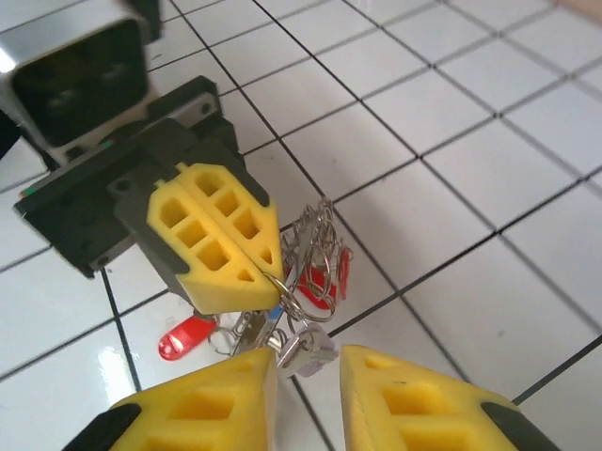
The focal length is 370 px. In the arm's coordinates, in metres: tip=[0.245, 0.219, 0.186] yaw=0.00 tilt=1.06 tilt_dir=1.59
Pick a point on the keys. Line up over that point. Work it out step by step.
Keys: at (303, 349)
Spot straight below the gripper: (322, 435)
Error right in the image ≈ -0.005 m
Error up in the image ≈ 0.022 m
Image right, in the arm's axes = (cos(yaw), sin(yaw)) = (cos(0.00), sin(0.00)) = (1.000, 0.000)
Image up, in the arm's axes = (-sin(yaw), cos(yaw)) = (0.000, 1.000)
Move = error right × image right + error up × image up = -0.005 × (1.000, 0.000) + 0.022 × (0.000, 1.000) = (-0.005, 0.022) m
Goal = tip + move = (0.245, 0.219) + (-0.005, 0.022) = (0.240, 0.241) m
Distance to move = √((-0.005)² + 0.022²) = 0.023 m
Lined up already (within 0.02 m)? 0.023 ≥ 0.02, so no
